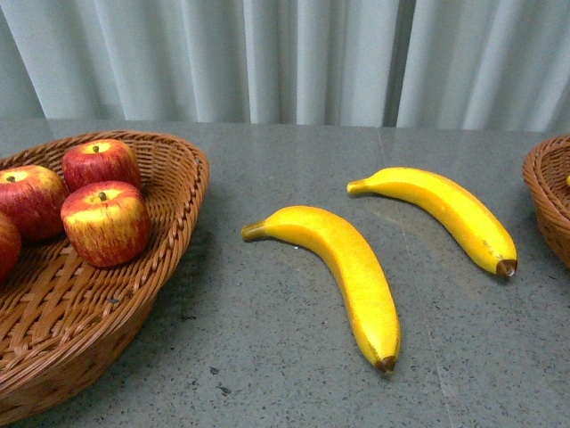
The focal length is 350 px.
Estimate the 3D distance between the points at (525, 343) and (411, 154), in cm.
33.2
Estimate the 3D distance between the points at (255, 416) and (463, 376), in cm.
14.2
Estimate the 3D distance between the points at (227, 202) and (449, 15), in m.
0.474
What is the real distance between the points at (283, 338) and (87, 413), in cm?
13.5
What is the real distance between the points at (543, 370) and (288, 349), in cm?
17.7
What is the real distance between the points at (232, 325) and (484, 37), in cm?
59.1
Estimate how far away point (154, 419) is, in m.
0.216
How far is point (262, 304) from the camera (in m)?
0.289
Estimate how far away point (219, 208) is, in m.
0.414
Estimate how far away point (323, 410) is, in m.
0.218
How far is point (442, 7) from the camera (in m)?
0.545
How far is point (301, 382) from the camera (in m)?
0.234
